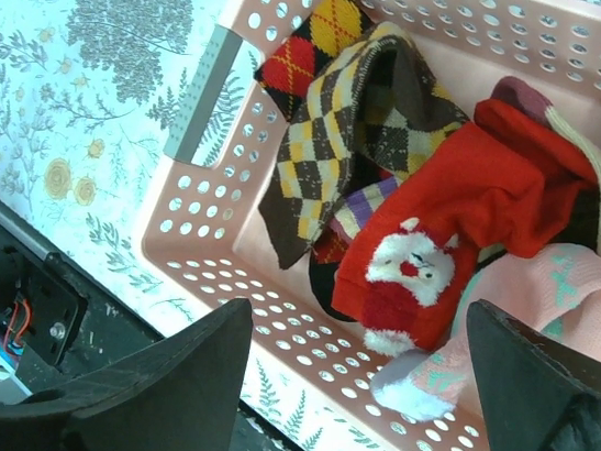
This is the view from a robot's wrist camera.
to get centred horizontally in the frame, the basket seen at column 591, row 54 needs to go left.
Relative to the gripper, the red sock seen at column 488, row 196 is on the right.
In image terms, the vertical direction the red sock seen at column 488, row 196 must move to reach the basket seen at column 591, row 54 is up.
